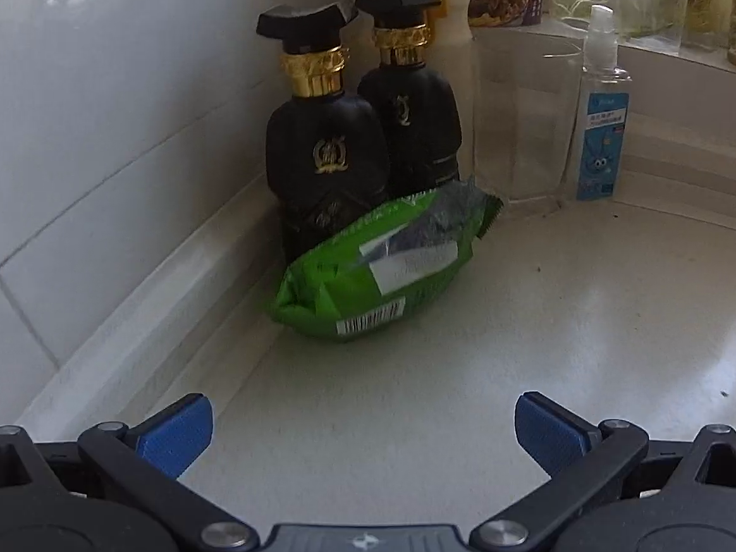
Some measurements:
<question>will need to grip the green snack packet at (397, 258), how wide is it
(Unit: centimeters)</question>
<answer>4.5 cm</answer>
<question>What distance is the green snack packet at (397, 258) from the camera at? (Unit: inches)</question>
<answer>7.4 in</answer>
